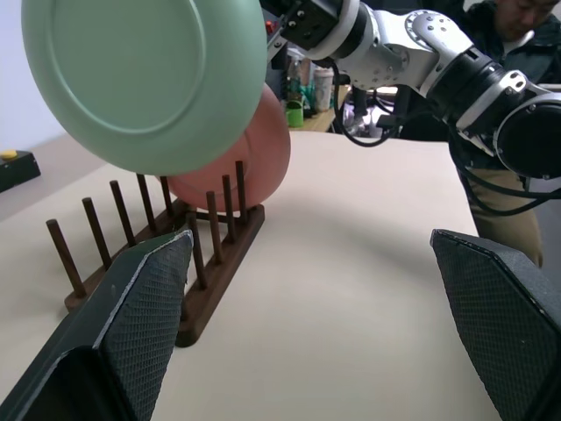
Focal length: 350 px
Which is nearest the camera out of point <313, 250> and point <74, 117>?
Point <74, 117>.
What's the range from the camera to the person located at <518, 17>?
94.8 centimetres.
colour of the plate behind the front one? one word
Pink
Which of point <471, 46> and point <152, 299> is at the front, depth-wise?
Point <152, 299>.
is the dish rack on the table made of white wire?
No, the rack is dark brown with upright pegs and looks wooden.
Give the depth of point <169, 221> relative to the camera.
39.8 centimetres.
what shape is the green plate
The green plate is round.
